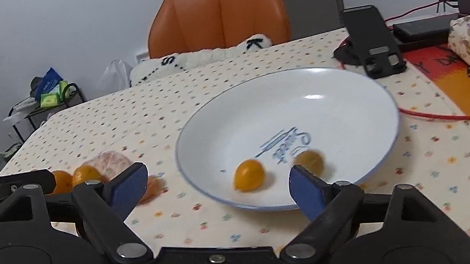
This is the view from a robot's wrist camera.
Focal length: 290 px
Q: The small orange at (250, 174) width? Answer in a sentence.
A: The real width of the small orange at (250, 174) is roughly 1 in.
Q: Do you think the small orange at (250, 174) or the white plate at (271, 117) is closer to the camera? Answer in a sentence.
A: Of the white plate at (271, 117) and the small orange at (250, 174), the one nearer the lens is the small orange.
